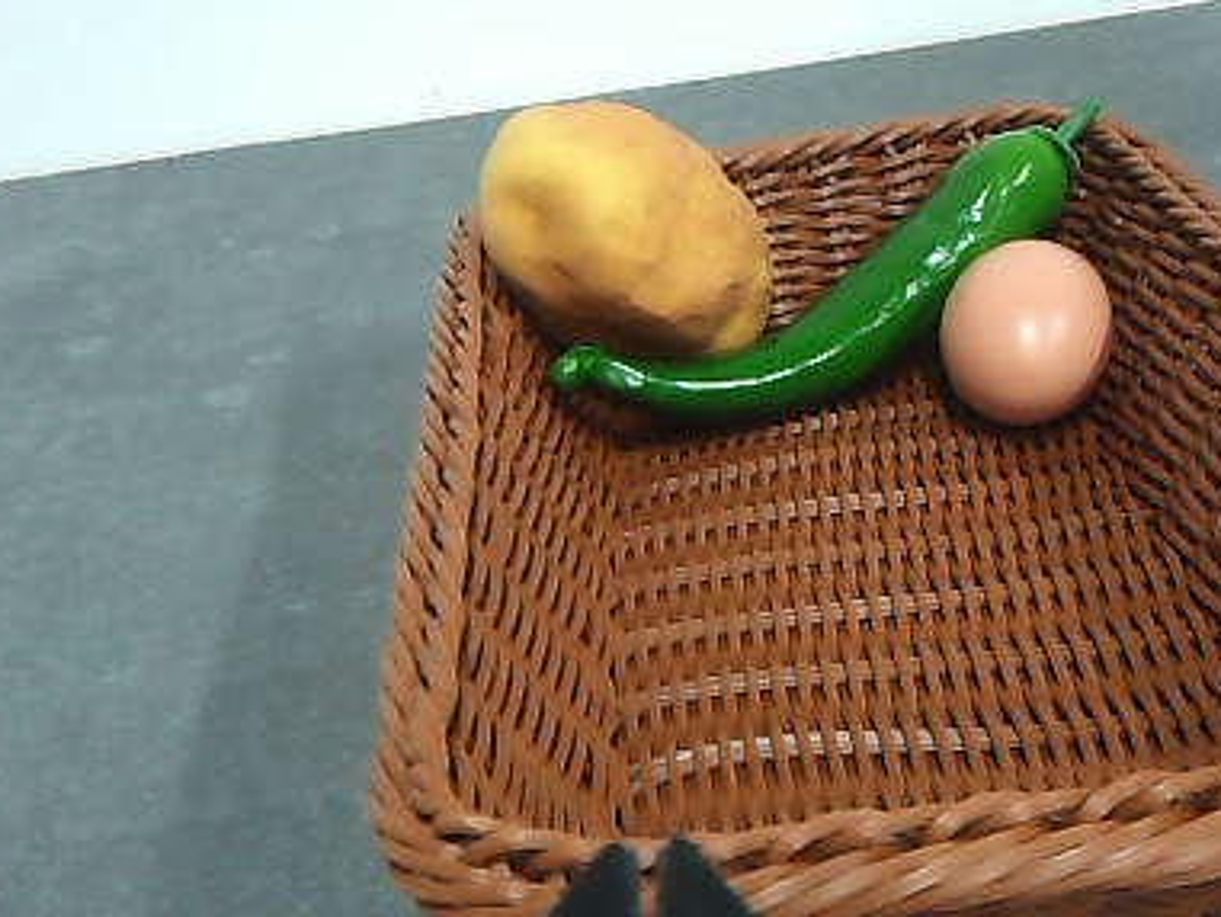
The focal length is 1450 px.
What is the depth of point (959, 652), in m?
0.31
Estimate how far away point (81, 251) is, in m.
0.61
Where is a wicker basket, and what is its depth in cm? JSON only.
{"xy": [1011, 822], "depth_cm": 19.9}
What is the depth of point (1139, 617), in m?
0.31
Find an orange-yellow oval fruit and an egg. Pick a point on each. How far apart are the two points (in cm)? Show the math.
Orange-yellow oval fruit: at (623, 229), depth: about 35.7 cm
Egg: at (1027, 328), depth: about 36.0 cm
Gap in the image plane: about 10.3 cm
Depth gap = 36.0 - 35.7 = 0.3 cm
Straight-line distance = sqrt(gap in the image plane^2 + depth gap^2) = sqrt(10.3^2 + 0.3^2) = 10.3 cm
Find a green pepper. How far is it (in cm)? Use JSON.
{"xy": [866, 309], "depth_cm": 39.3}
